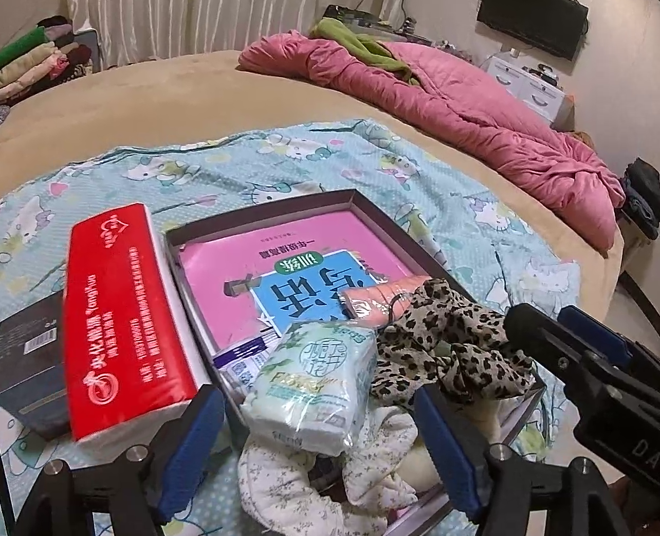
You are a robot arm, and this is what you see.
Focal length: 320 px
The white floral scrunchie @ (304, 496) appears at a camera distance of 123 mm.
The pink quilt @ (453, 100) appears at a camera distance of 747 mm.
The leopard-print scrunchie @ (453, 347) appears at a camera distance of 161 mm.
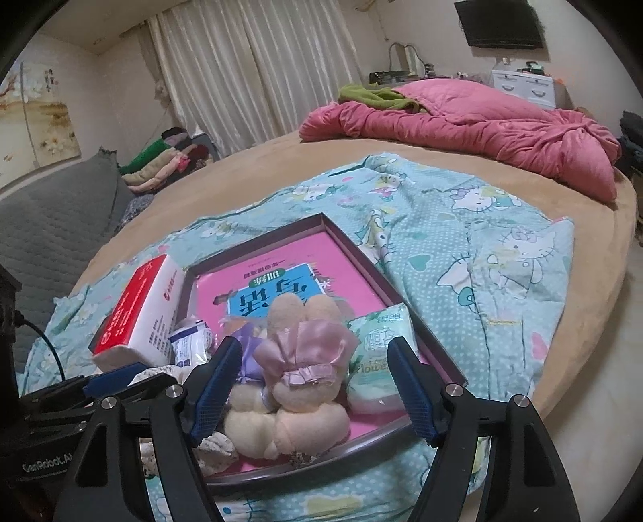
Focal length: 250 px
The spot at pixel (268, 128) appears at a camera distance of 2439 mm.
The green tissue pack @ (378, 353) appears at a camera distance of 153 mm.
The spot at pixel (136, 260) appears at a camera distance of 557 mm.
